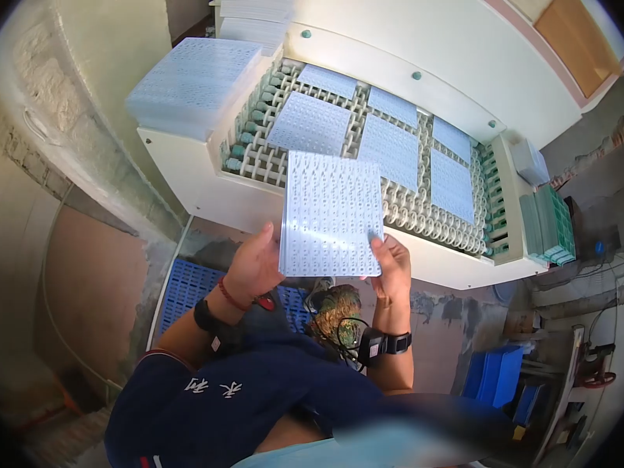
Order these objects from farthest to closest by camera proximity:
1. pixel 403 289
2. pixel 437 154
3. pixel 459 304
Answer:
pixel 459 304 > pixel 437 154 > pixel 403 289

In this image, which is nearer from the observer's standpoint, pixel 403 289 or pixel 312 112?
pixel 403 289

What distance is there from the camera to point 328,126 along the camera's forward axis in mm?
481

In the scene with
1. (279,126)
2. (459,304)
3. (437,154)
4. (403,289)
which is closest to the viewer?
(403,289)

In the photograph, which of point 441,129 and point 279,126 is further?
point 441,129

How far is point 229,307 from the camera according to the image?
328 mm

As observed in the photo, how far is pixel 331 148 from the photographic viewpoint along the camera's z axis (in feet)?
1.524

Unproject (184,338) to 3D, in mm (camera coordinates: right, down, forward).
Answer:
(-205, 171, 322)

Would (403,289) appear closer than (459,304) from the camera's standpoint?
Yes

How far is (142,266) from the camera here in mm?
1114

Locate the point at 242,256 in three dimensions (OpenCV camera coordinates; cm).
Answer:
(-9.1, 3.0, 30.5)

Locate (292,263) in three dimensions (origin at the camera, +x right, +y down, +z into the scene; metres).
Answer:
(-0.026, 0.038, 0.309)

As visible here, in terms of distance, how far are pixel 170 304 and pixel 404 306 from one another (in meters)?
1.190

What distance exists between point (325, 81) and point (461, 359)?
194.3 cm

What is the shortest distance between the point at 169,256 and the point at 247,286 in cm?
106.8

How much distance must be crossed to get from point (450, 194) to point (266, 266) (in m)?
0.462

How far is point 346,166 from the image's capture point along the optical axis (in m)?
0.351

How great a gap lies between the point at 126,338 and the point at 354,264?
1379 millimetres

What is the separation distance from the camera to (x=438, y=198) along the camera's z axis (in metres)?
0.498

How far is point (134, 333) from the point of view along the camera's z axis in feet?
3.245

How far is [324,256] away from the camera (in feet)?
1.056

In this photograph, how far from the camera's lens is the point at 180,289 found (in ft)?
3.646

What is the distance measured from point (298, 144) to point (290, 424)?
0.456m
